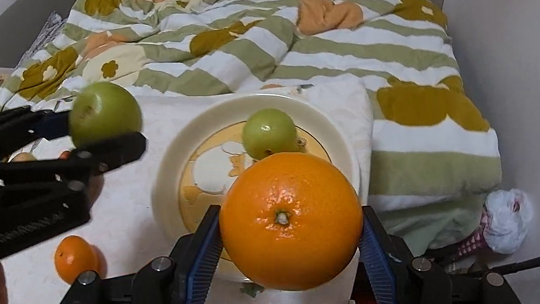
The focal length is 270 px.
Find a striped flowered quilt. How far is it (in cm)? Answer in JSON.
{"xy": [267, 43], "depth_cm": 65.8}
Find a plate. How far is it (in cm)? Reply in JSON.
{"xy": [167, 169], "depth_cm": 25.9}
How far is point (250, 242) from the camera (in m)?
0.087
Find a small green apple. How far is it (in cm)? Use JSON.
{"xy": [270, 133], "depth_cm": 24.4}
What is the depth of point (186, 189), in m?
0.266
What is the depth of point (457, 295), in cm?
5.9
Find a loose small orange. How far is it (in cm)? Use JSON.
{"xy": [74, 258], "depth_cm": 18.6}
